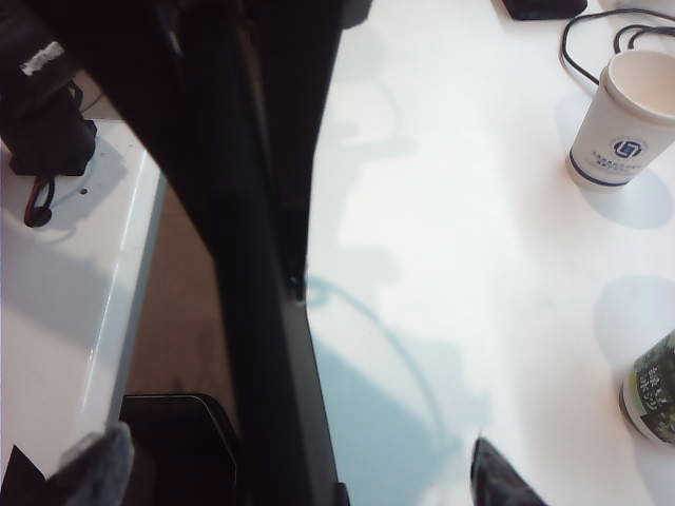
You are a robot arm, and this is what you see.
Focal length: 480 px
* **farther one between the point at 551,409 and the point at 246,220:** point at 551,409
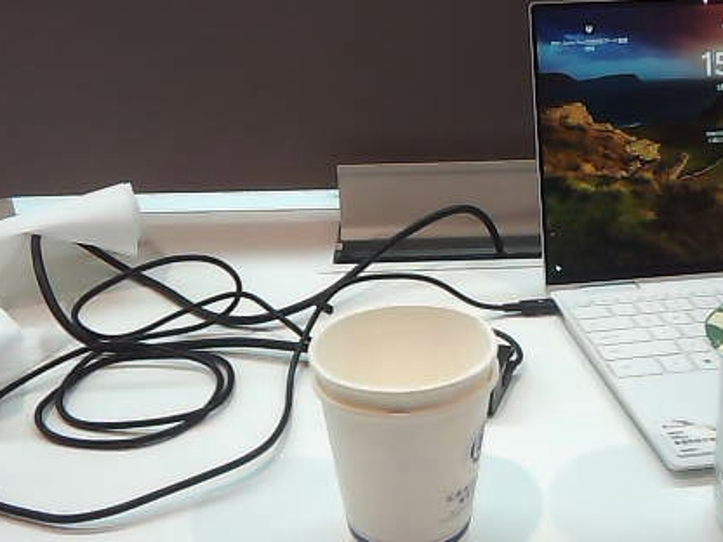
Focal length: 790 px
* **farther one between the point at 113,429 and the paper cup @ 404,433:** point at 113,429
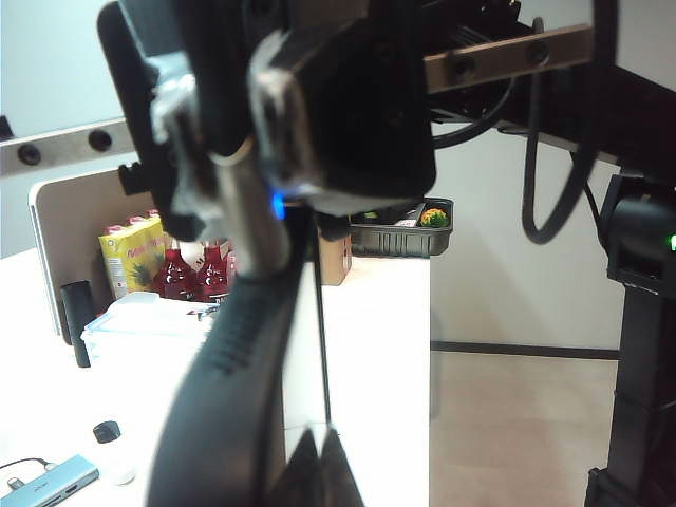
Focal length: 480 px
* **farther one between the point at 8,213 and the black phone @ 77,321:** point at 8,213
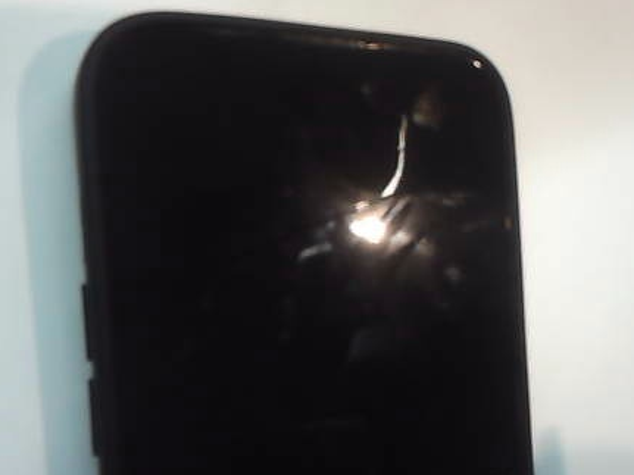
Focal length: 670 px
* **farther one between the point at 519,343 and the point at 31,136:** point at 519,343
